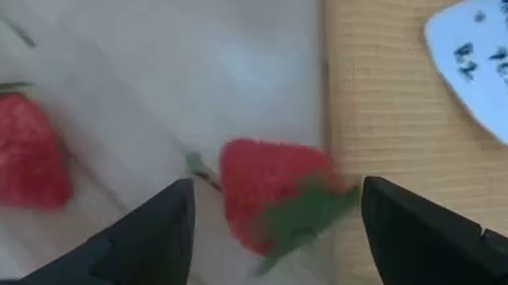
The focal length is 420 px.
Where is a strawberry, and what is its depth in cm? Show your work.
Pixel: (285, 196)
Endpoints: (244, 139), (315, 240)
Span in pixels = √((315 − 244)² + (240 − 139)²) = 123 px
Real span ≈ 3.7 cm
Depth = focal length × real span / span in pixels = 420 × 3.7 / 123 = 12.6 cm
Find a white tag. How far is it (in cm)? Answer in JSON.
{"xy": [486, 36], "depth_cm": 12.8}
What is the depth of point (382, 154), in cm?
12.4
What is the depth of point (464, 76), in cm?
12.8
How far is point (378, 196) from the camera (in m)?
0.095
